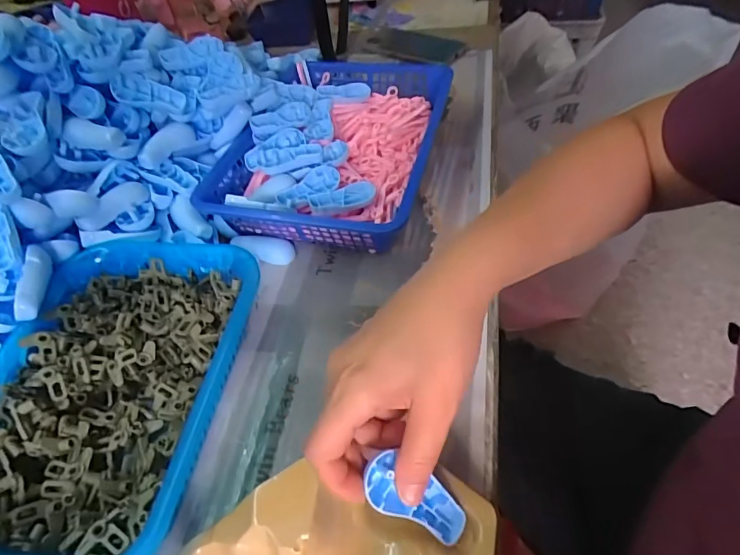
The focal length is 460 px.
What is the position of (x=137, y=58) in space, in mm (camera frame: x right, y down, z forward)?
(-235, -222, 468)

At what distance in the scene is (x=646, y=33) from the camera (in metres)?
0.860

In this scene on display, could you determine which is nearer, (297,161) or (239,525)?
(239,525)

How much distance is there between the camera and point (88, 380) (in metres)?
0.357

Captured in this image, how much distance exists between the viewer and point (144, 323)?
0.385m

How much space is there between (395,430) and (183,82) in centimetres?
44.7

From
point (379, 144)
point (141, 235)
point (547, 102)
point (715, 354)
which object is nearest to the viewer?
point (141, 235)

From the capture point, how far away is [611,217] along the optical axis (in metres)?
0.321

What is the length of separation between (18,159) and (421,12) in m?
0.665

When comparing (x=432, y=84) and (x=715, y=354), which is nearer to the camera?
(x=432, y=84)

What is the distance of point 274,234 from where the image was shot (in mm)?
472

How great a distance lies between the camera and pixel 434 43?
740 mm

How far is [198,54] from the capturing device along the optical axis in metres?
0.513

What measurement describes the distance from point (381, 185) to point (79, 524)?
0.379 metres

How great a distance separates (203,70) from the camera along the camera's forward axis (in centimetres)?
52.2

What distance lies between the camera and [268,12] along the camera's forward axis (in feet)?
2.720

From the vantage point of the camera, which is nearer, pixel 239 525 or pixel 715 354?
pixel 239 525

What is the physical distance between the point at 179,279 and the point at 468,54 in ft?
1.803

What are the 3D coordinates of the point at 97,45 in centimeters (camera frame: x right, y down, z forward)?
(-25.7, -22.0, 43.8)

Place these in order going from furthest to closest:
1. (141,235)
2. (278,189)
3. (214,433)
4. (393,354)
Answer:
(278,189) > (141,235) > (214,433) > (393,354)

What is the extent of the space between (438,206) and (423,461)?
312 millimetres

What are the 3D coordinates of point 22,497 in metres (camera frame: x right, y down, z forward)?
(-0.228, 0.145, 0.304)

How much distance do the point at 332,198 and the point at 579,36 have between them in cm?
130.4
